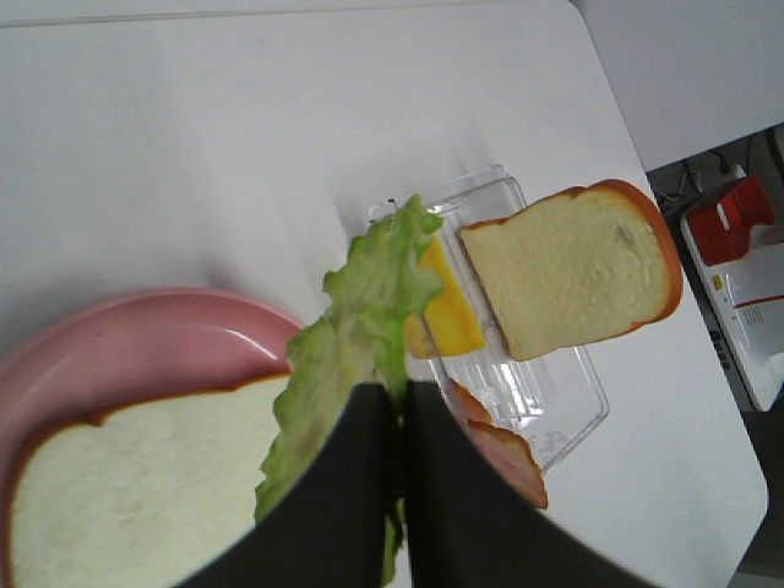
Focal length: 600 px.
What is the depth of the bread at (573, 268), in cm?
41.0
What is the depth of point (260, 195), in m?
0.36
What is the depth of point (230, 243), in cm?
34.4
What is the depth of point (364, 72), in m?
0.44
